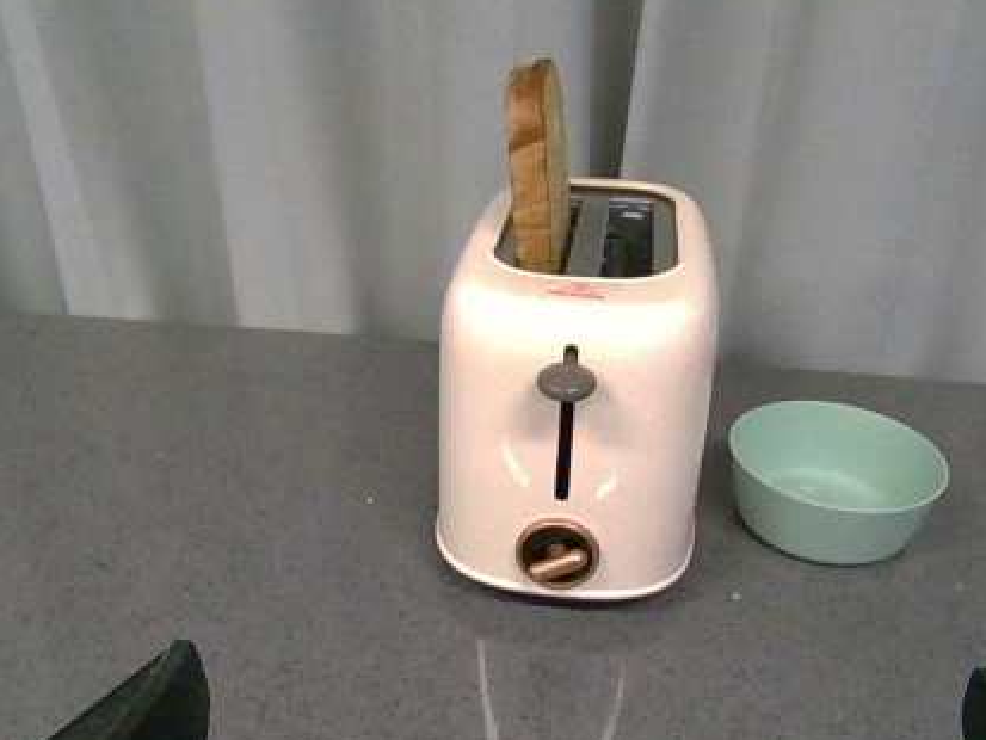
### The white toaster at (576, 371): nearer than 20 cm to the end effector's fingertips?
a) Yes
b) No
b) No

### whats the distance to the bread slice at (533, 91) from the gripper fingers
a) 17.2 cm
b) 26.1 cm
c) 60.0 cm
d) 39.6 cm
d) 39.6 cm

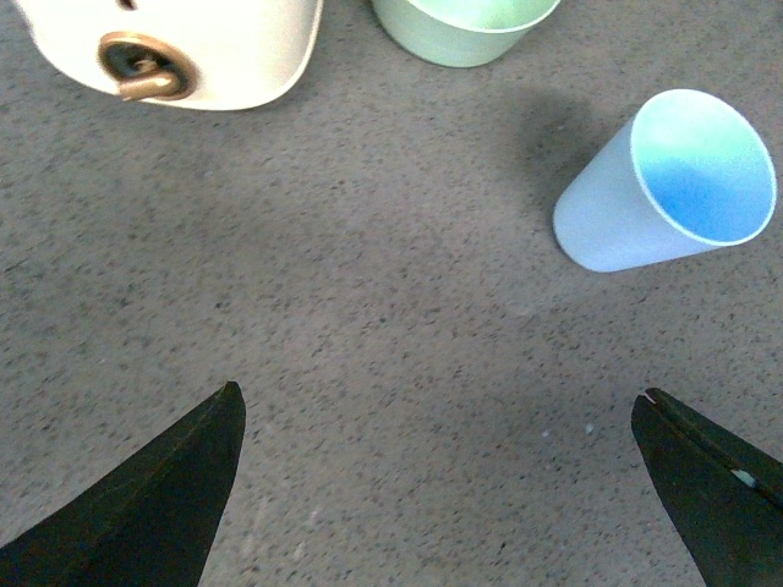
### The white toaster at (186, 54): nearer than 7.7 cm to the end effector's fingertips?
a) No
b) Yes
a) No

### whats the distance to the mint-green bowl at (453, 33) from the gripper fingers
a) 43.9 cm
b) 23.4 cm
b) 23.4 cm

